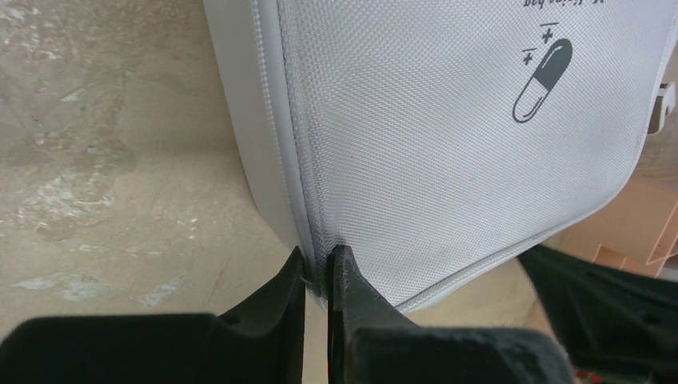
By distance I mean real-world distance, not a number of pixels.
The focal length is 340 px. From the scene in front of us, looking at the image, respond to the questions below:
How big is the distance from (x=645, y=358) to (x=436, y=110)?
0.639 ft

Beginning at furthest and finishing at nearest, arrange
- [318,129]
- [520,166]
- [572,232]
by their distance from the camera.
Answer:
[572,232] > [520,166] > [318,129]

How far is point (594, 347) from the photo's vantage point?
0.722 feet

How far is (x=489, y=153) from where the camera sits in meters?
0.169

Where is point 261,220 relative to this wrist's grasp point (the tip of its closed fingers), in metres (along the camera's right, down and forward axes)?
(-0.044, -0.009, 0.067)

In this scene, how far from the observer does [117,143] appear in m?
0.161

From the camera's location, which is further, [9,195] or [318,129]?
[9,195]

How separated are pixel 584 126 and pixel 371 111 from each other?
15.5 centimetres

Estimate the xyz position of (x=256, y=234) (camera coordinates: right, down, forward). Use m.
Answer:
(-0.056, 0.024, 0.217)

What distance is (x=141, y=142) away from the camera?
0.545 feet

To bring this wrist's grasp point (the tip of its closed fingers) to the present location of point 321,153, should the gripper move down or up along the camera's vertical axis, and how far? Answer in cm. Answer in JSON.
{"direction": "up", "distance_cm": 3.9}

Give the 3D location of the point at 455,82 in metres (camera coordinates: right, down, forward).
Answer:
(0.046, -0.047, 0.141)

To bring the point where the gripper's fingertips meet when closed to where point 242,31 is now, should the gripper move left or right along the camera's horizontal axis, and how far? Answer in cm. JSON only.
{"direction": "left", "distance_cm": 2.5}

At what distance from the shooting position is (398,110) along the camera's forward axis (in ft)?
0.431

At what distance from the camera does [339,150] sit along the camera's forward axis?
0.405 feet

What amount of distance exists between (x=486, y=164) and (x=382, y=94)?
76 millimetres

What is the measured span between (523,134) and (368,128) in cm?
9.8

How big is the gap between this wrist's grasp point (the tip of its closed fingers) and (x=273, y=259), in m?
0.093

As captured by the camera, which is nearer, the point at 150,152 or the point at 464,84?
the point at 464,84

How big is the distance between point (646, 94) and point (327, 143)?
0.749ft

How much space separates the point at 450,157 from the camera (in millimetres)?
156

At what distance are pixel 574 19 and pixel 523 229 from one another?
0.114 m

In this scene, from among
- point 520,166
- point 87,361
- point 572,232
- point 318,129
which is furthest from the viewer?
point 572,232

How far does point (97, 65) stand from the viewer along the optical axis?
147mm

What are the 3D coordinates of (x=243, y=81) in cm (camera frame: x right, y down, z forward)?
(-3.7, -4.1, 12.4)

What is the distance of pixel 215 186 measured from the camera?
0.631 ft

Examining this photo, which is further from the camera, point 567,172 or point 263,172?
point 567,172
